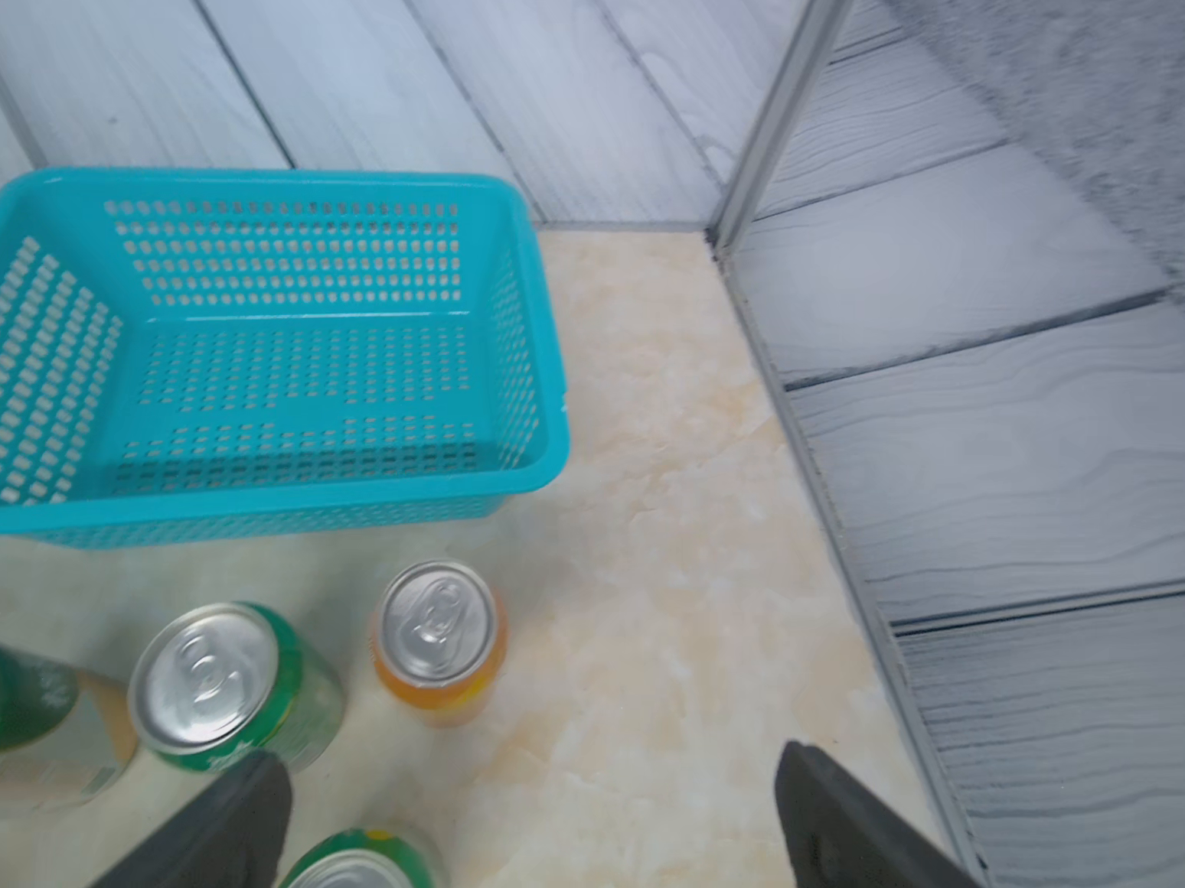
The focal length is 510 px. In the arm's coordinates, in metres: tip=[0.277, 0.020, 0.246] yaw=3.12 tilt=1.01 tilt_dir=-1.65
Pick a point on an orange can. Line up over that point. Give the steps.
Orange can: pixel (441, 630)
Spot straight below the gripper: (499, 787)
Gap right in the picture ≈ -0.031 m
Gap up in the picture ≈ 0.051 m
Picture right, in the arm's axes = (cos(yaw), sin(yaw)) = (cos(3.12), sin(3.12)) = (-1.000, 0.022)
Picture up, in the arm's axes = (-sin(yaw), cos(yaw)) = (-0.022, -1.000)
Move = gap right · picture right + gap up · picture up = -0.031 · (-1.000, 0.022) + 0.051 · (-0.022, -1.000) = (0.030, -0.052) m
New position = tip + move = (0.277, 0.020) + (0.030, -0.052) = (0.307, -0.032) m
Length of the move = √(0.030² + (-0.052)²) = 0.060 m
Lined up to begin with (within 0.02 m)? 0.060 ≥ 0.02, so no
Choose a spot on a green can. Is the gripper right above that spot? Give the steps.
Green can: pixel (232, 691)
Spot straight below the gripper: (499, 787)
Gap right in the picture ≈ -0.111 m
Gap up in the picture ≈ 0.027 m
Picture right, in the arm's axes = (cos(yaw), sin(yaw)) = (cos(3.12), sin(3.12)) = (-1.000, 0.022)
Picture up, in the arm's axes = (-sin(yaw), cos(yaw)) = (-0.022, -1.000)
Move = gap right · picture right + gap up · picture up = -0.111 · (-1.000, 0.022) + 0.027 · (-0.022, -1.000) = (0.110, -0.029) m
New position = tip + move = (0.277, 0.020) + (0.110, -0.029) = (0.387, -0.009) m
Length of the move = √(0.110² + (-0.029)²) = 0.114 m
Lined up (within 0.02 m)? 0.114 ≥ 0.02, so no
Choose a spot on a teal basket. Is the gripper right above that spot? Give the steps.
Teal basket: pixel (201, 352)
Spot straight below the gripper: (499, 787)
Gap right in the picture ≈ -0.254 m
Gap up in the picture ≈ 0.278 m
Picture right, in the arm's axes = (cos(yaw), sin(yaw)) = (cos(3.12), sin(3.12)) = (-1.000, 0.022)
Picture up, in the arm's axes = (-sin(yaw), cos(yaw)) = (-0.022, -1.000)
Move = gap right · picture right + gap up · picture up = -0.254 · (-1.000, 0.022) + 0.278 · (-0.022, -1.000) = (0.248, -0.284) m
New position = tip + move = (0.277, 0.020) + (0.248, -0.284) = (0.525, -0.264) m
Length of the move = √(0.248² + (-0.284)²) = 0.377 m
Lined up (within 0.02 m)? 0.377 ≥ 0.02, so no
